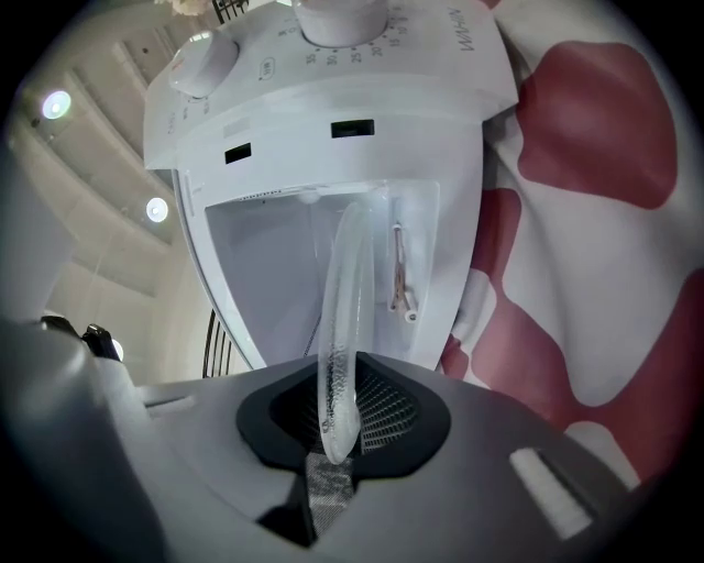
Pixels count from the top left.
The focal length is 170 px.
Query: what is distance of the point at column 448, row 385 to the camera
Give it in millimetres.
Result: 67 millimetres.
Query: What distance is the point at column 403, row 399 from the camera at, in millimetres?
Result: 66 millimetres.
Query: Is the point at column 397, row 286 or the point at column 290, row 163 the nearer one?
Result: The point at column 290, row 163.
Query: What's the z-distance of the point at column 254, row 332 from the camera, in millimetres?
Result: 167 millimetres.
